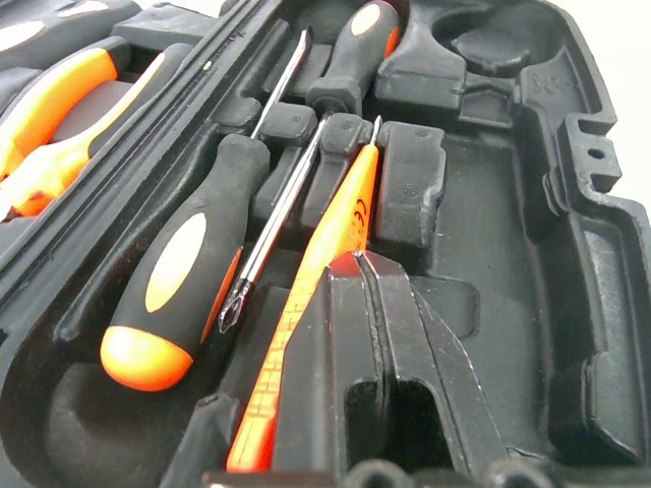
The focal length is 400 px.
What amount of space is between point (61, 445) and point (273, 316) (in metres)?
0.055

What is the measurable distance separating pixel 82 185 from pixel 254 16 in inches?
4.41

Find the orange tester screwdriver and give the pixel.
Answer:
[314,275]

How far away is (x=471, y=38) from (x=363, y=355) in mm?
177

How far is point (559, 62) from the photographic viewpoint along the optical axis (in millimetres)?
162

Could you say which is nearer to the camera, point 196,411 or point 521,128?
point 196,411

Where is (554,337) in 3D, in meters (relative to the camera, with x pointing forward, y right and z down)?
(0.106, 0.061, 0.024)

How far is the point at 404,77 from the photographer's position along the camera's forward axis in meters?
0.159

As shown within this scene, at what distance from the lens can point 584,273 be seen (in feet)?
0.342

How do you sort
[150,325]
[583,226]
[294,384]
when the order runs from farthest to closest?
[583,226] > [150,325] > [294,384]

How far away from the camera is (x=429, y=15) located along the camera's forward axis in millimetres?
184

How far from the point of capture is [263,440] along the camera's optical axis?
7.8 cm

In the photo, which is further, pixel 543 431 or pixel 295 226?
pixel 295 226

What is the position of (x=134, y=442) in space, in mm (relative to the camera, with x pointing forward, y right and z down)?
(92, -44, 45)

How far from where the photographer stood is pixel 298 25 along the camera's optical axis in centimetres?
19.5

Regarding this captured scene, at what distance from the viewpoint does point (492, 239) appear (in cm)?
13.0

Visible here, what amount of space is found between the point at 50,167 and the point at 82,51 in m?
0.070

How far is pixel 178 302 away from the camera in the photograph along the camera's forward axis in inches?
3.72
